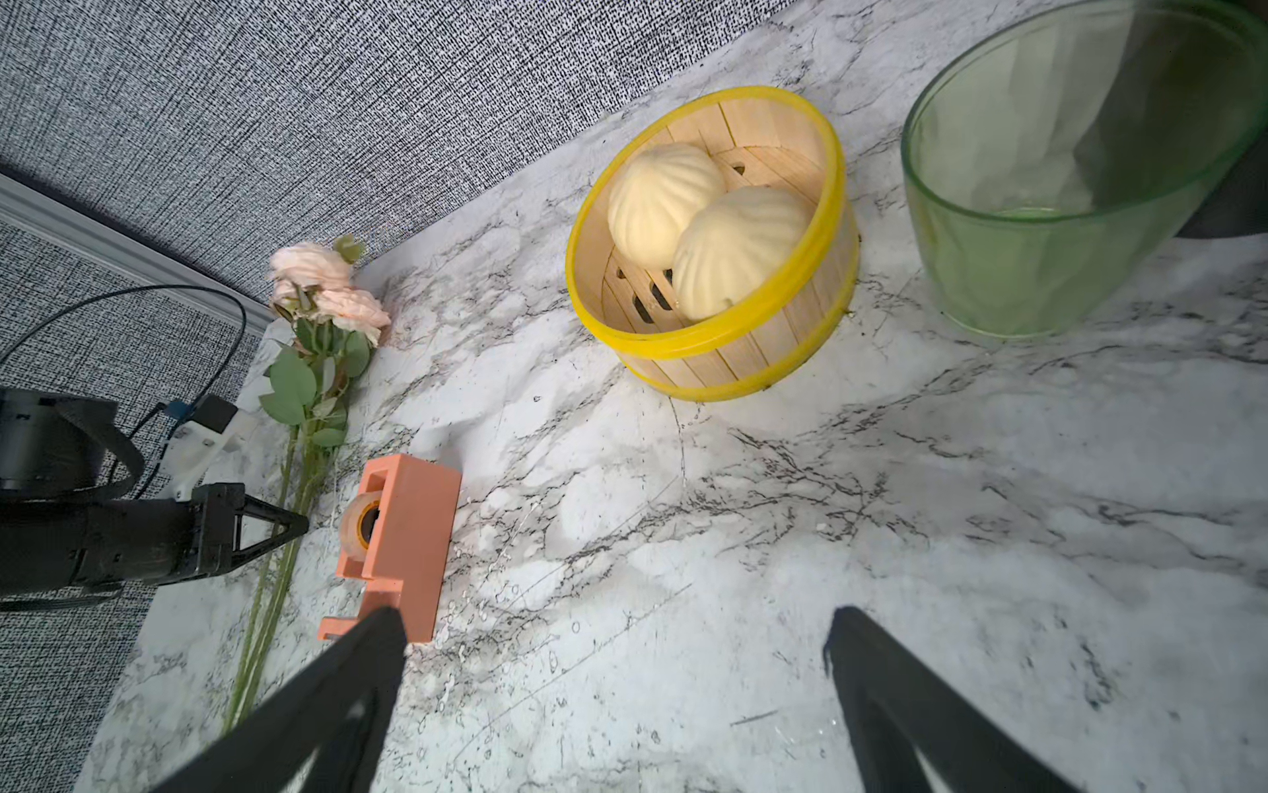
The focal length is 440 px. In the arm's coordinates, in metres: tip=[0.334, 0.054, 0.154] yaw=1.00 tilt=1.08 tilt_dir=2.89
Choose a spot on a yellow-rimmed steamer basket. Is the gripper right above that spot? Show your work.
Yellow-rimmed steamer basket: pixel (763, 133)
Going straight down, the gripper lands at: (783, 654)
Offset right in the picture ≈ 0.046 m (as if seen from straight overhead; perspective puts the point's pixel left of the landing spot)
Offset up in the picture ≈ 0.261 m
Picture right, in the arm's axes = (cos(yaw), sin(yaw)) = (cos(1.00), sin(1.00)) = (0.540, 0.841)
Picture up, in the arm's axes = (-sin(yaw), cos(yaw)) = (-0.841, 0.540)
Move = offset right × picture right + offset up × picture up = 0.046 × (0.540, 0.841) + 0.261 × (-0.841, 0.540) = (-0.195, 0.180) m
Goal = tip + move = (0.334, 0.054) + (-0.195, 0.180) = (0.139, 0.234) m
Distance to move = √((-0.195)² + 0.180²) = 0.265 m
Lined up (within 0.02 m)? 0.265 ≥ 0.02, so no
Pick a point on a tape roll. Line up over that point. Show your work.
Tape roll: pixel (358, 519)
Going straight down, the gripper lands at: (783, 654)
Offset right in the picture ≈ -0.256 m
Offset up in the picture ≈ 0.075 m
Picture right, in the arm's axes = (cos(yaw), sin(yaw)) = (cos(1.00), sin(1.00)) = (0.540, 0.841)
Picture up, in the arm's axes = (-sin(yaw), cos(yaw)) = (-0.841, 0.540)
Move = offset right × picture right + offset up × picture up = -0.256 × (0.540, 0.841) + 0.075 × (-0.841, 0.540) = (-0.201, -0.175) m
Goal = tip + move = (0.334, 0.054) + (-0.201, -0.175) = (0.133, -0.121) m
Distance to move = √((-0.201)² + (-0.175)²) = 0.267 m
Lined up already (within 0.02 m)? 0.267 ≥ 0.02, so no
